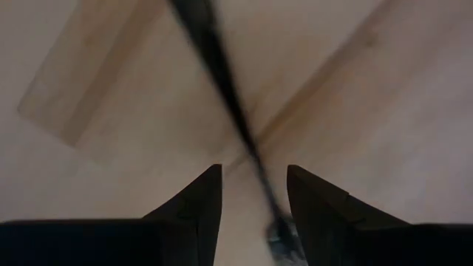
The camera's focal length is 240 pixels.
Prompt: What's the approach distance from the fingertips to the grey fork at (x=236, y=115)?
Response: Estimated 0.017 metres.

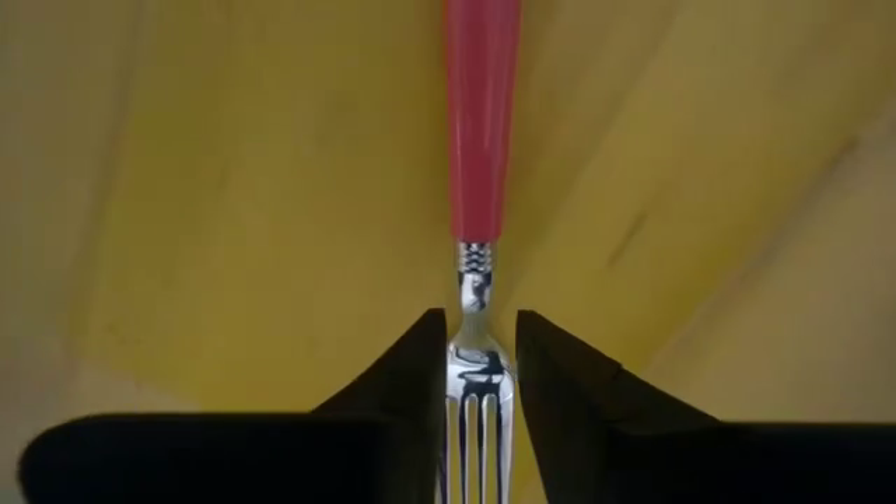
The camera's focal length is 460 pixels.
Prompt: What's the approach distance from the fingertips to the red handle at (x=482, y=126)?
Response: Estimated 0.008 metres.

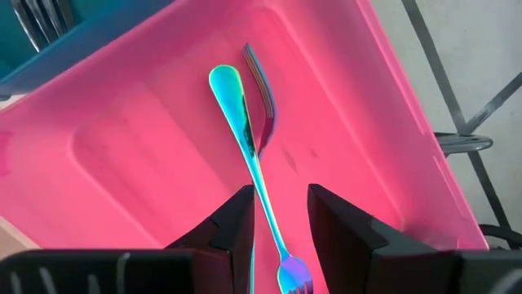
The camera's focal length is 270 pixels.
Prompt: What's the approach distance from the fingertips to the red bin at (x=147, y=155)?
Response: Estimated 0.063 metres.

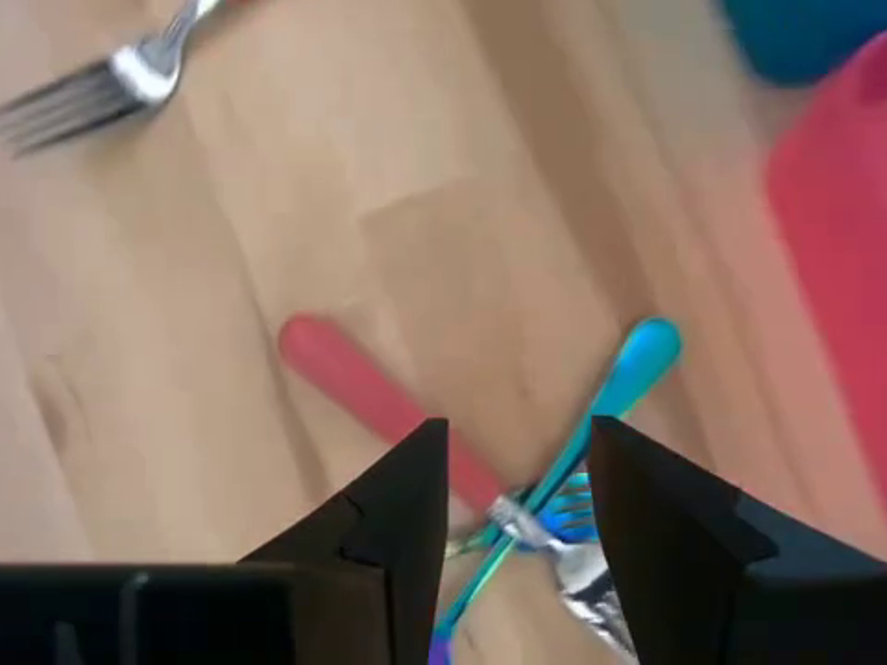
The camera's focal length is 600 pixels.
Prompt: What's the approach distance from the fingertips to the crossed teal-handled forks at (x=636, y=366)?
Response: Estimated 0.100 metres.

